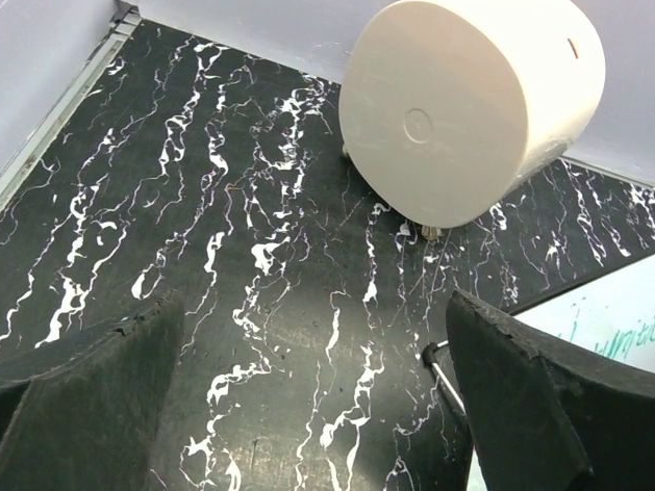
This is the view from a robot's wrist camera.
[request] Robot, how far forward along the approach axis is the whiteboard at pixel (615, 314) from your fingertips? A rough figure will do.
[reply] 11 centimetres
[request] side-to-side offset of the whiteboard at pixel (615, 314) from fingertips
A rough figure will do.
[reply] 25 centimetres right
